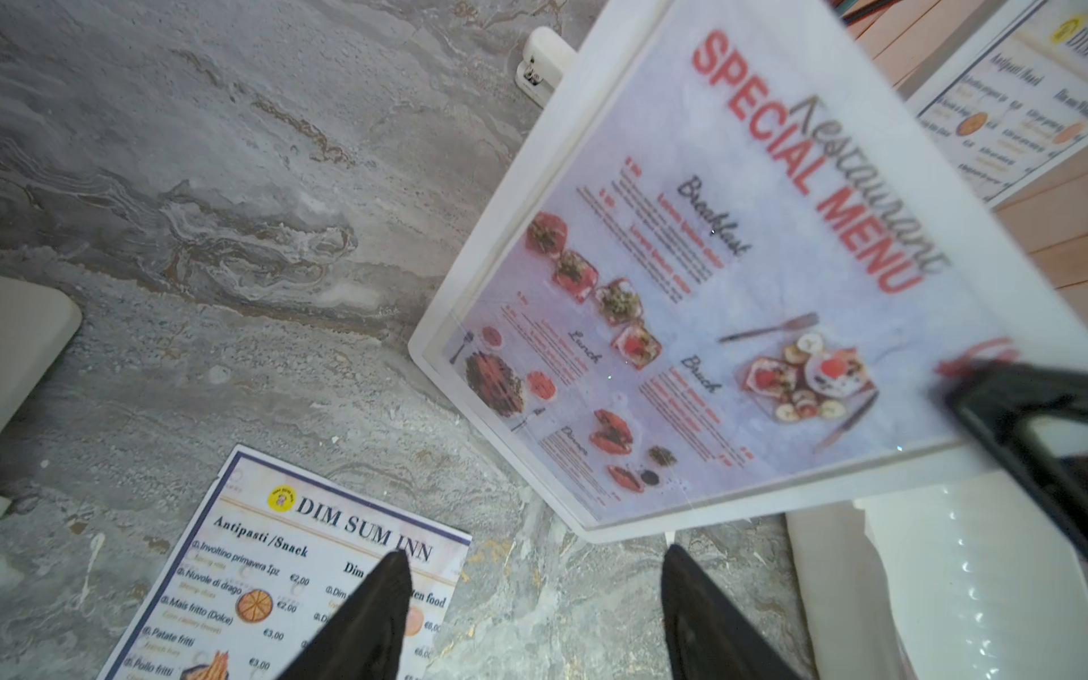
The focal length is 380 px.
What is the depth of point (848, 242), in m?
0.10
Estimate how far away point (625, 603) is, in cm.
25.3
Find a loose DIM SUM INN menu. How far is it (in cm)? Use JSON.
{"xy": [306, 588], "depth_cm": 20.1}
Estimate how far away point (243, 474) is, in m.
0.20
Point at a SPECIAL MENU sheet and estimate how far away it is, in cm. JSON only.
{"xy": [730, 282], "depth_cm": 11.8}
